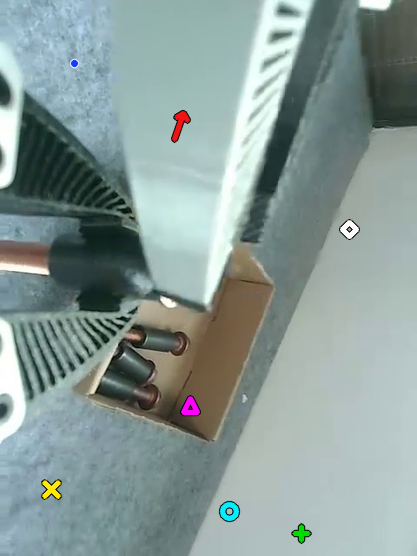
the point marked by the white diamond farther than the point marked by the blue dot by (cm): 36
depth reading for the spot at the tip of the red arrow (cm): 6
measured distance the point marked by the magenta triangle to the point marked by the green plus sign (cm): 18
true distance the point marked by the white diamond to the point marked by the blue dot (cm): 47
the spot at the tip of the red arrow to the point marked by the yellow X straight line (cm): 28
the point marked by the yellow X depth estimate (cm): 27
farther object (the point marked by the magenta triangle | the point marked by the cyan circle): point marked by the cyan circle
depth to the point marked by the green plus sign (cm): 39
